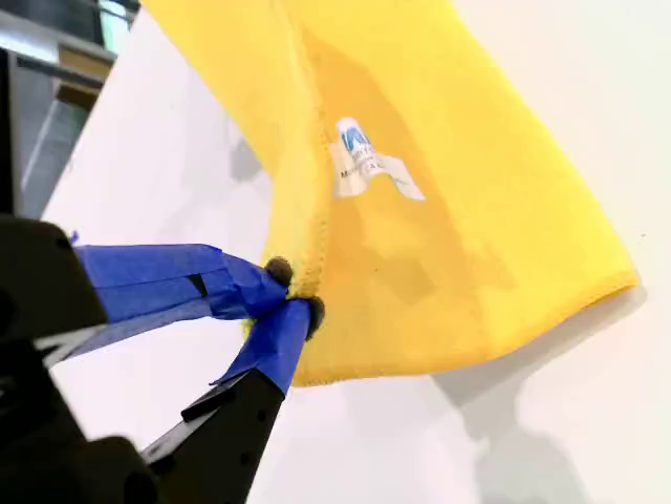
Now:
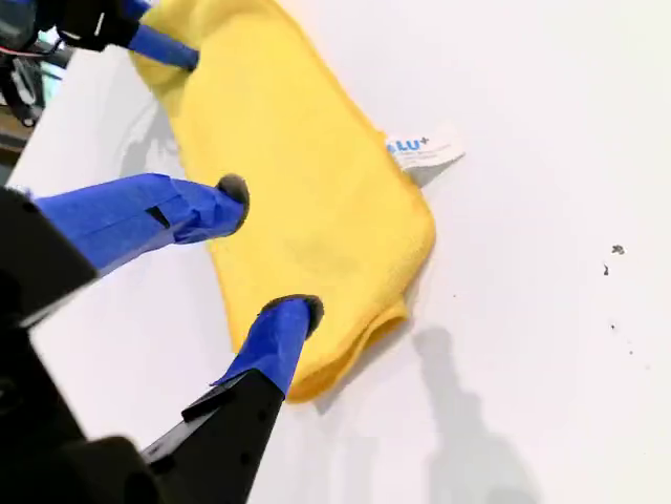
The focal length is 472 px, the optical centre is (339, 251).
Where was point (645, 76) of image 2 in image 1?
out of view
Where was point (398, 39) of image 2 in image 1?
out of view
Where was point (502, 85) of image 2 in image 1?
out of view
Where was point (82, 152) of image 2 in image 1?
[175, 94]
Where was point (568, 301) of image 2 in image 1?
out of view
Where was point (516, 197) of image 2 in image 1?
out of view
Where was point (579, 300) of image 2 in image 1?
out of view
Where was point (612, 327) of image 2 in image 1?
out of view
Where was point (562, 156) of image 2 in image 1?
out of view
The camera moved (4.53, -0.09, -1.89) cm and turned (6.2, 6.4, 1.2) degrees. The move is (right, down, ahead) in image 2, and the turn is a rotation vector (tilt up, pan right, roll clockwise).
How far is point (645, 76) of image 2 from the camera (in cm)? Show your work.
Match in image 1: out of view, so can't triangulate
Depth ≈ 19.4 cm
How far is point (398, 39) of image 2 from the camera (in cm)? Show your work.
Match in image 1: out of view, so can't triangulate
Depth ≈ 27.3 cm
